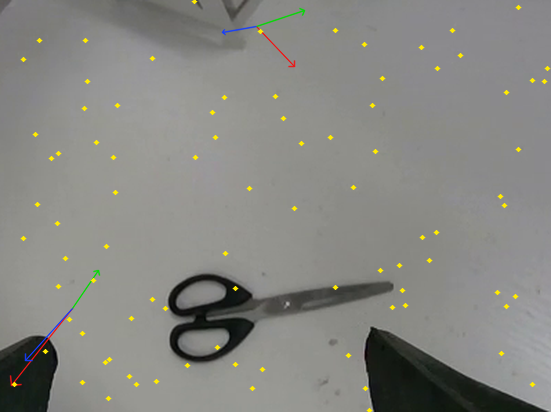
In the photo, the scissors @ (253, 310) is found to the right of the gripper.
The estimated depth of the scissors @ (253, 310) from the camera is 0.380 metres.
